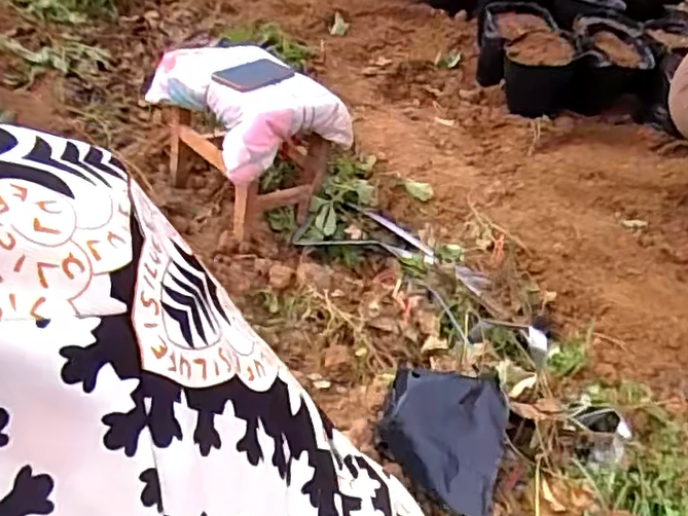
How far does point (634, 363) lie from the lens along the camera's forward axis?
1.015 metres

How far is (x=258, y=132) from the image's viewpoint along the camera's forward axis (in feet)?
3.504

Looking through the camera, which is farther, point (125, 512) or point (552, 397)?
point (552, 397)

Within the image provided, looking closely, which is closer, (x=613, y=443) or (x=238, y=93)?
(x=613, y=443)

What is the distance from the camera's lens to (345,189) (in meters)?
1.250

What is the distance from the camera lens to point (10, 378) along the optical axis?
0.437 feet

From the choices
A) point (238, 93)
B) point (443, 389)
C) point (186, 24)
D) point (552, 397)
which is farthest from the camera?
point (186, 24)

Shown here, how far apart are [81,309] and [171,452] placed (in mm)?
40

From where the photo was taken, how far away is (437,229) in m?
1.236

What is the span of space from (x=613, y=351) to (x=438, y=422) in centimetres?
34.9

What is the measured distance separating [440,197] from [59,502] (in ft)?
3.884

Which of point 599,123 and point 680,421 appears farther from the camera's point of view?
point 599,123

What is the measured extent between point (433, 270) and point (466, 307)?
89mm

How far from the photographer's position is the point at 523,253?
3.693 ft

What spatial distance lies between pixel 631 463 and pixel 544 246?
0.412 m

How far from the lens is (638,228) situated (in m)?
1.240

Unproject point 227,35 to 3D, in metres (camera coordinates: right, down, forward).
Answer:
(-0.307, -0.588, 1.659)

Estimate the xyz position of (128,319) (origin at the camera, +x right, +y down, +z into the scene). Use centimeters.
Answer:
(-5.3, 1.5, 15.3)

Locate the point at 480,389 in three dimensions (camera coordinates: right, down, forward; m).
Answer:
(0.187, 0.180, 0.887)

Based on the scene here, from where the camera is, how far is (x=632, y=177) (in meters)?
1.376

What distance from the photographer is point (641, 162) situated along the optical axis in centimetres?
143.2

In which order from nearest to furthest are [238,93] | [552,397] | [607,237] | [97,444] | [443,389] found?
1. [97,444]
2. [443,389]
3. [552,397]
4. [238,93]
5. [607,237]

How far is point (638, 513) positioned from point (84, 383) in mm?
926
